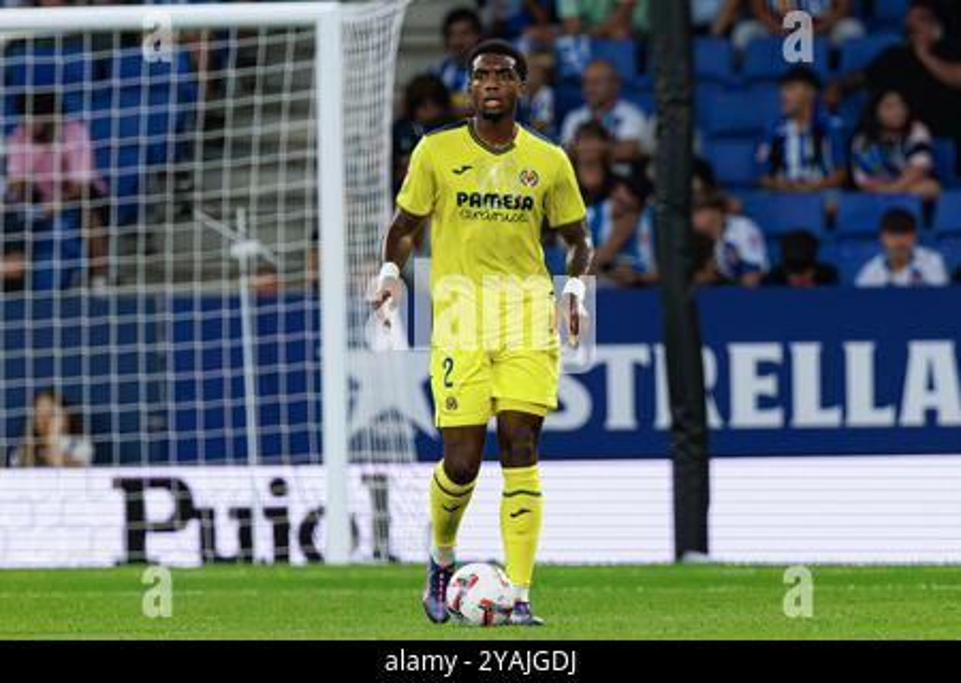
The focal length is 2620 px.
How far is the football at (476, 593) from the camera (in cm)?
959.4
